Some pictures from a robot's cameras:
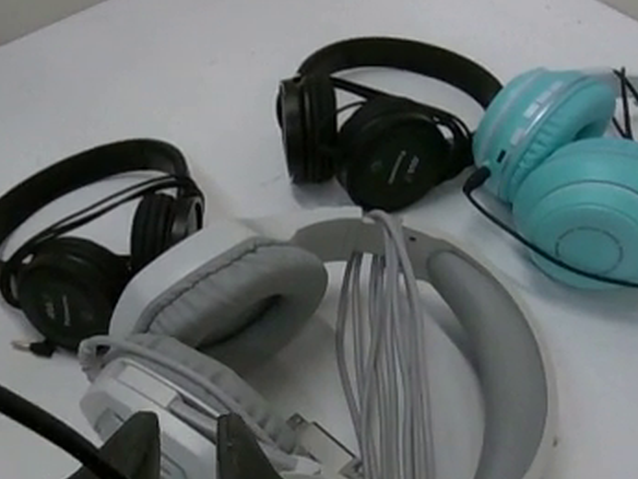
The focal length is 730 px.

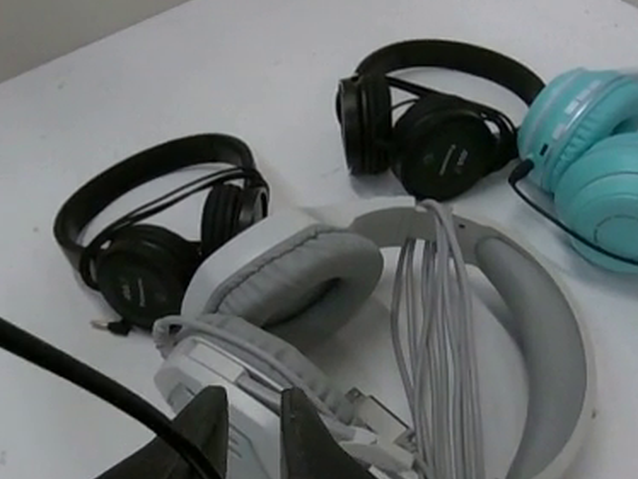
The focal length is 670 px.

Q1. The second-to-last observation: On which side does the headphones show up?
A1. Left

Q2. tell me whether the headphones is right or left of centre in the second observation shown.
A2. Left

